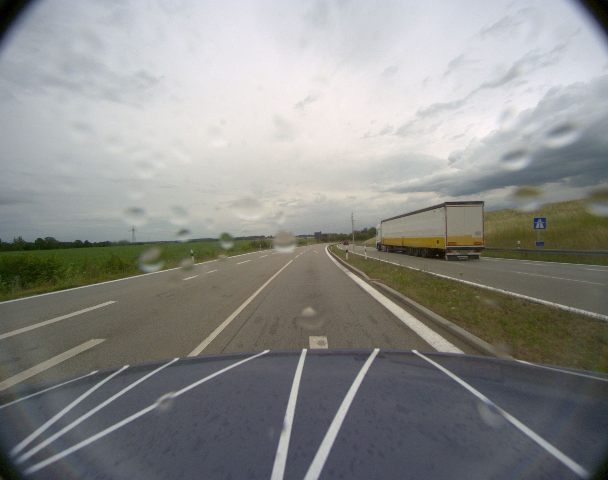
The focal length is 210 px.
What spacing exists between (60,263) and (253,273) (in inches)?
384

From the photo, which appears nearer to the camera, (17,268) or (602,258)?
(17,268)

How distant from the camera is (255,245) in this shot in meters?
41.9

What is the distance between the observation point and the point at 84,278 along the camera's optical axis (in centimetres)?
957

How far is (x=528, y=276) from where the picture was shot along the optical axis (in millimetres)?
9010

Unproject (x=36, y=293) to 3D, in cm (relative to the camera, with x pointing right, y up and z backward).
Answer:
(-1014, -193, -806)

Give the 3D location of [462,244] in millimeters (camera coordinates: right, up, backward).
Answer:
(9969, -126, -13523)

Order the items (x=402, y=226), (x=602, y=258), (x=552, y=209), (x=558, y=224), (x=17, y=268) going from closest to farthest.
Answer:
(x=17, y=268) < (x=602, y=258) < (x=402, y=226) < (x=558, y=224) < (x=552, y=209)

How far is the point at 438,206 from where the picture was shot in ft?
50.3

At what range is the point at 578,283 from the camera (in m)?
7.44

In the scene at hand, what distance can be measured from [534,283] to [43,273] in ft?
68.3

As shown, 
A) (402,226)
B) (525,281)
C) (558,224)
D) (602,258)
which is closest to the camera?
(525,281)

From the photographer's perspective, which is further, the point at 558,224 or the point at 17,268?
the point at 558,224

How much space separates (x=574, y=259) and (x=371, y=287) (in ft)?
54.2

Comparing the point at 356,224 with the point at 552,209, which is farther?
the point at 552,209

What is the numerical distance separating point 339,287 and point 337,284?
0.40 metres

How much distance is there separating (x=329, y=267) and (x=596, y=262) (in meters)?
15.4

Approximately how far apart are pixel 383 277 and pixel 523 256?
15.2 m

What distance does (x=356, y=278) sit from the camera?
29.8 ft

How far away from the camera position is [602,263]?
38.4 feet

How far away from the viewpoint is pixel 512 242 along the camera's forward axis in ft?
70.3

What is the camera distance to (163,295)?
6782 mm

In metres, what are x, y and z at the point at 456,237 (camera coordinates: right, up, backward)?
(9.37, 0.28, -13.20)
